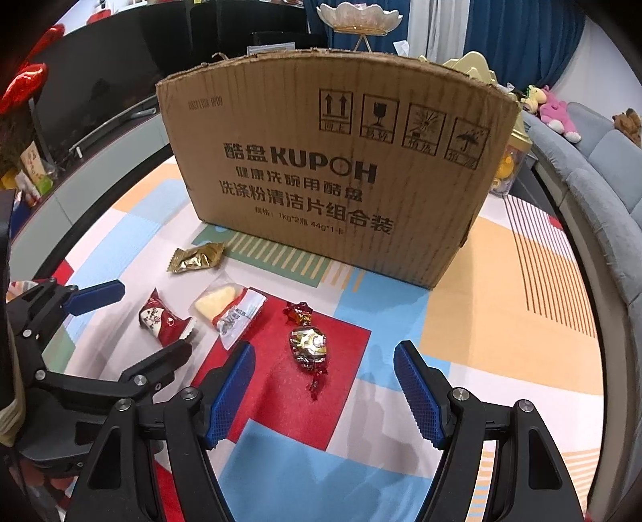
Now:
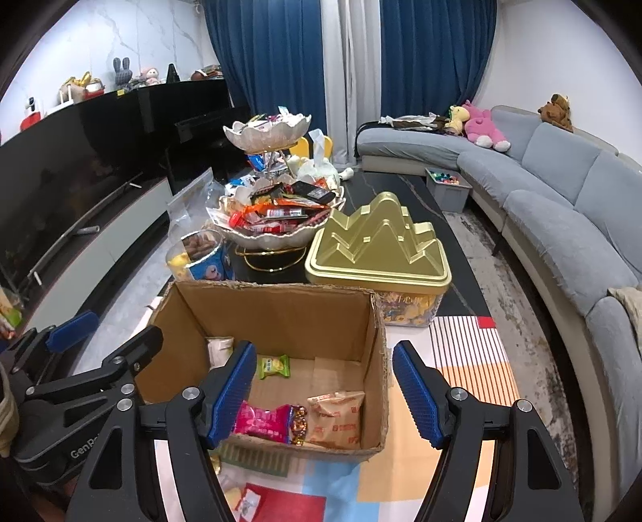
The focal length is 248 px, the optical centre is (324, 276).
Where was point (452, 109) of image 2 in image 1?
[531, 88]
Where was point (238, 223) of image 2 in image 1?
hidden
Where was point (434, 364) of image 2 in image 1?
[510, 227]
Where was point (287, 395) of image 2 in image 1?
hidden
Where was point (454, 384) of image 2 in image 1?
[531, 253]
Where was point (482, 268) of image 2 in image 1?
hidden
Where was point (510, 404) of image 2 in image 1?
[583, 305]
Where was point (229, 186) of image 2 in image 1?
hidden
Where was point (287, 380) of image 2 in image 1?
hidden
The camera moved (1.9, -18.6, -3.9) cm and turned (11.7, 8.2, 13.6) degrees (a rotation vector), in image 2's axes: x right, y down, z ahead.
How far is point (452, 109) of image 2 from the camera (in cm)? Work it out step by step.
Match in image 1: (531, 88)
Lens distortion: too large to triangulate
Estimated depth ≈ 172.4 cm
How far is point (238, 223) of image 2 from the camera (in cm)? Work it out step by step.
Match in image 1: hidden, so can't triangulate
Estimated depth ≈ 44.4 cm
